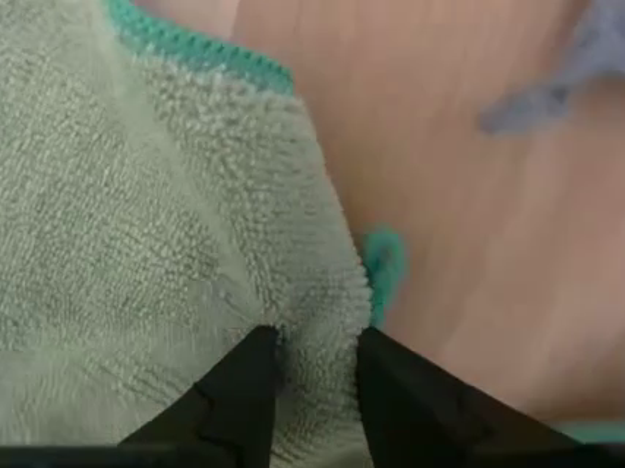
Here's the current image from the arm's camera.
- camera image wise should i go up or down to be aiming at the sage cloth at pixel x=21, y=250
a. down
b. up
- b.
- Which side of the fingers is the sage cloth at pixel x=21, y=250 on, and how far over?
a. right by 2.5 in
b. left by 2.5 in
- b.
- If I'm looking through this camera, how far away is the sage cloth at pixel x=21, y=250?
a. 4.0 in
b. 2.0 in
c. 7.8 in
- a.
